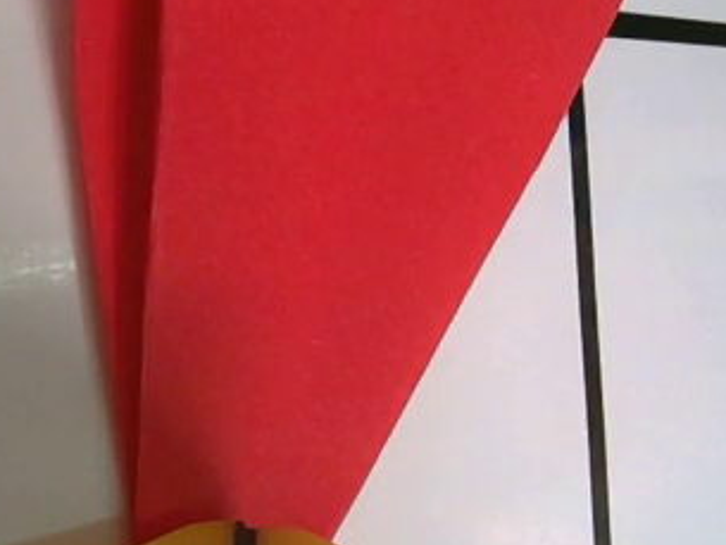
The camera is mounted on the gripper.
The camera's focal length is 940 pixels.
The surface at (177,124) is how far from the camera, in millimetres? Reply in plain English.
The range from the camera to the surface at (177,124) is 88 mm.

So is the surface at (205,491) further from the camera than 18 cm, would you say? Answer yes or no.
no

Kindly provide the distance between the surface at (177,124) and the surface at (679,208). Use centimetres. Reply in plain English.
The straight-line distance between the surface at (177,124) and the surface at (679,208) is 9.4 cm.

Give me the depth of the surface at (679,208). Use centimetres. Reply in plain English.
From the lens, the surface at (679,208) is about 15.5 cm away.

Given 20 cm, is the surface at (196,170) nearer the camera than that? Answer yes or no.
yes

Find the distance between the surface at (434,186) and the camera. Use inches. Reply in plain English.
The depth of the surface at (434,186) is 4.4 in.

